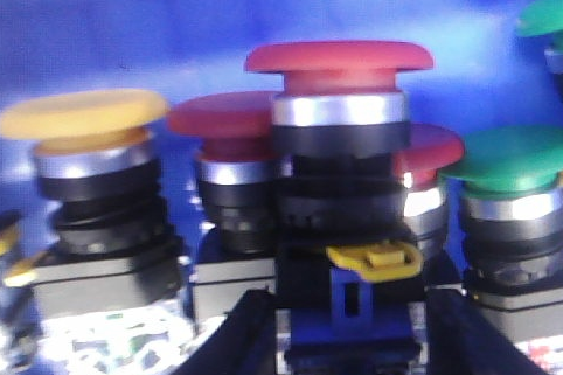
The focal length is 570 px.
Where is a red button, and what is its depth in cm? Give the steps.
Position in the image: (339, 58)
Endpoints: (245, 67), (429, 67)
Apparent span = 429 - 245 = 184 px
Real span: about 3.9 cm
Depth = focal length * real span / apparent span = 570 * 3.9 / 184 = 12.1 cm
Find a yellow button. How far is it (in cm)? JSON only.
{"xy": [83, 113], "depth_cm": 12.7}
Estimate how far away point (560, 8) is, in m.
0.137
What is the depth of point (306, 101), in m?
0.115
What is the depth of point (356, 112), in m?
0.115
